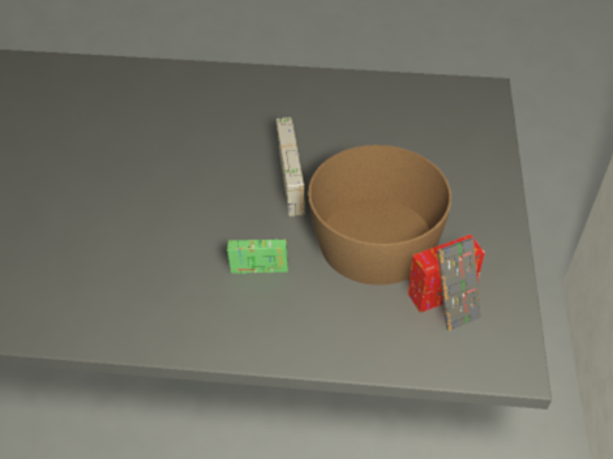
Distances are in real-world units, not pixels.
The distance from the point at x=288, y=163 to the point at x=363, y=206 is 14 cm.
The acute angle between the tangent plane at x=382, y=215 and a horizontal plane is 0 deg.
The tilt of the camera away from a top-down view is 42 deg.
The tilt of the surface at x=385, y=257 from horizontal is 85 deg.
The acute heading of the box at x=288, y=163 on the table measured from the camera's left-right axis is 83 deg.
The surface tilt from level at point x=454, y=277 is 66 deg.
